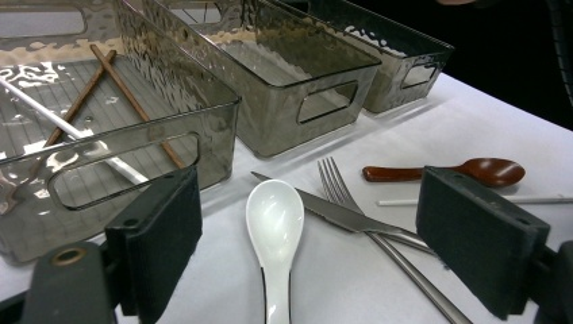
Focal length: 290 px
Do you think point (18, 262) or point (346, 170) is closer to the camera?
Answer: point (18, 262)
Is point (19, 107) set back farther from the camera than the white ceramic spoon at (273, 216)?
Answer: yes
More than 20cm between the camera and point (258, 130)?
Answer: yes
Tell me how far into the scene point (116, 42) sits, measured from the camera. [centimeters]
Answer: ~35.9cm
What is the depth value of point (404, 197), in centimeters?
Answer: ~27.1cm
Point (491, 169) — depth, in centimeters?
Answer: ~30.0cm
